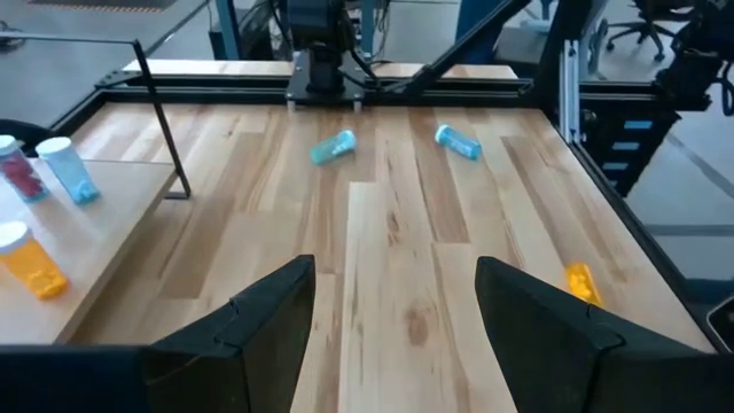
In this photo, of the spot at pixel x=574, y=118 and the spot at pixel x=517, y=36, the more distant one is the spot at pixel x=517, y=36.
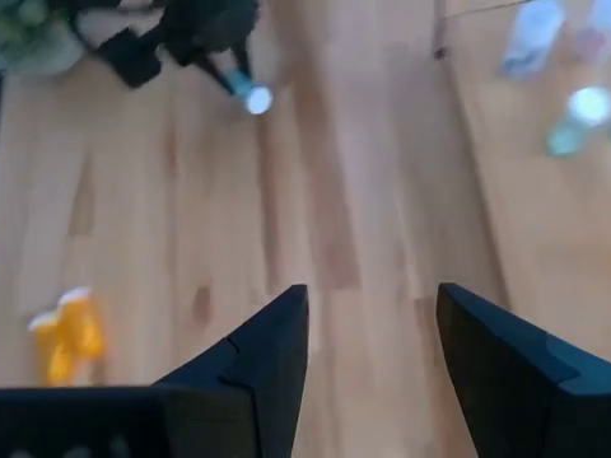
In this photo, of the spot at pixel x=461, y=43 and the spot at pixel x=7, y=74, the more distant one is the spot at pixel x=7, y=74.
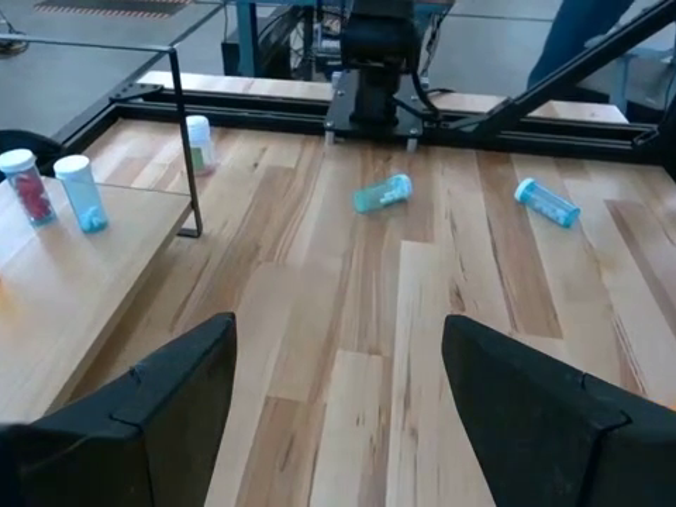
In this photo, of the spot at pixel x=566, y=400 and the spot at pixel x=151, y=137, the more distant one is the spot at pixel x=151, y=137.
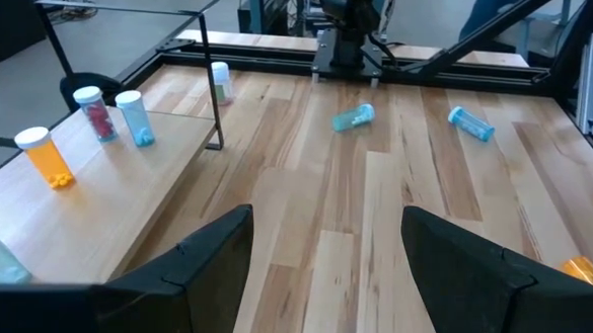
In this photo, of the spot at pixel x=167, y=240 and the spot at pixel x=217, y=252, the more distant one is the spot at pixel x=167, y=240.
